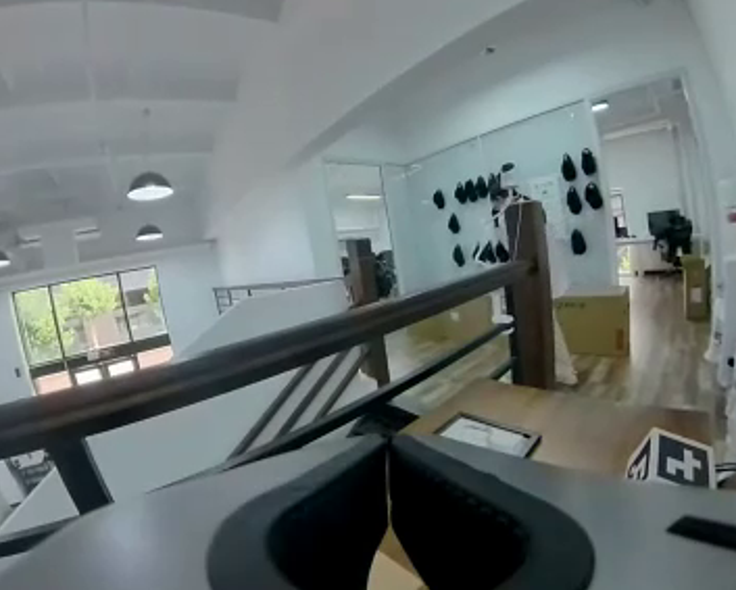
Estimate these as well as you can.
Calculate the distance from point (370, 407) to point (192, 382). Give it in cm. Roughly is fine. 41 cm
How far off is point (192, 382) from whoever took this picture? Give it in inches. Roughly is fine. 19 in
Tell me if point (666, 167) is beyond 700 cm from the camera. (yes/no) no
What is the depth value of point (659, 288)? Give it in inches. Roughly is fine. 147 in
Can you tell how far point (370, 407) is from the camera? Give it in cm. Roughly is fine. 74 cm
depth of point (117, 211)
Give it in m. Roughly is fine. 4.78 m
